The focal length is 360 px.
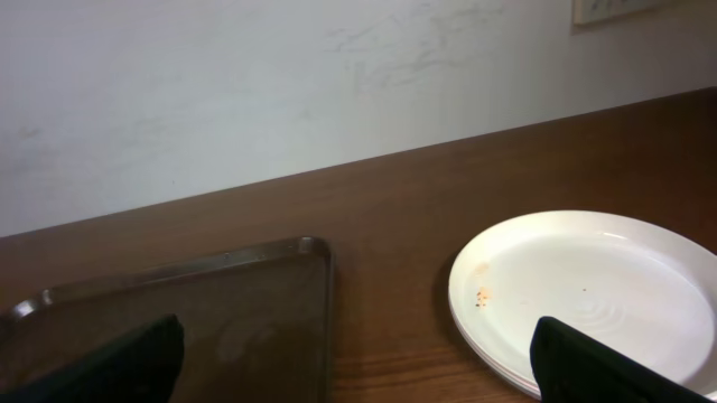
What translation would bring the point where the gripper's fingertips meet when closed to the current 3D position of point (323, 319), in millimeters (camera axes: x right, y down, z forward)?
(-29, 73, 234)

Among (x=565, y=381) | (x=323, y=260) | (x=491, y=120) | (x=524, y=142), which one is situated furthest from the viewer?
(x=491, y=120)

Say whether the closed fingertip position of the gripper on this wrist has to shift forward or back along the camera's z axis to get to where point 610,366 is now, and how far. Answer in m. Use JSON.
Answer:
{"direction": "back", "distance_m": 0.028}

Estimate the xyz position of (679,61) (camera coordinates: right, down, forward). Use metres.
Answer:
(0.501, -0.215, 0.556)

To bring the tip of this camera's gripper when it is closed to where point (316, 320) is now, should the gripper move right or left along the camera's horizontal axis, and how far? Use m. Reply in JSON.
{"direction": "left", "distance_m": 0.035}

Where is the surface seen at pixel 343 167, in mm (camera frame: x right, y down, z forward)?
(-20, -56, 626)

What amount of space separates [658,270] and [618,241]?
0.118ft

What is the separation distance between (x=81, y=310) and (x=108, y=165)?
11.91 inches

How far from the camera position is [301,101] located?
1.912 feet

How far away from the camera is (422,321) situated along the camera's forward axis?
0.996ft

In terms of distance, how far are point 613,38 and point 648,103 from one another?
0.123 m

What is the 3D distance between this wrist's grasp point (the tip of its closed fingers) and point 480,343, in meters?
0.197

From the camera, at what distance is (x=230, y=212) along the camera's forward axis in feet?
1.872

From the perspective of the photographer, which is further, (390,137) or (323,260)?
(390,137)

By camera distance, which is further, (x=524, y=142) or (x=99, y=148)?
(x=99, y=148)

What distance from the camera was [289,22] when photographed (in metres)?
0.527

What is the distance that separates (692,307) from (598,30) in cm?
44.9

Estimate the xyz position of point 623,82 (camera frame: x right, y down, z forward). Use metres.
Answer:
(0.427, -0.188, 0.572)

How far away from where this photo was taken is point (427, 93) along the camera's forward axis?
0.579 m

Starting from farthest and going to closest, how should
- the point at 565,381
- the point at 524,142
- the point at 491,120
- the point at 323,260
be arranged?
the point at 491,120 > the point at 524,142 > the point at 323,260 > the point at 565,381

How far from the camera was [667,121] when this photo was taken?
0.507 meters

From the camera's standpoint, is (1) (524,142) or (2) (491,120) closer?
(1) (524,142)

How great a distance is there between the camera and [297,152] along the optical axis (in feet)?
2.056

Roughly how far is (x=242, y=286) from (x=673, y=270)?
0.390 m

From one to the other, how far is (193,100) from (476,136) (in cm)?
46.9

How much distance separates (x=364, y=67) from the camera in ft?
1.835

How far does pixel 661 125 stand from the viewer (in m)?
0.498
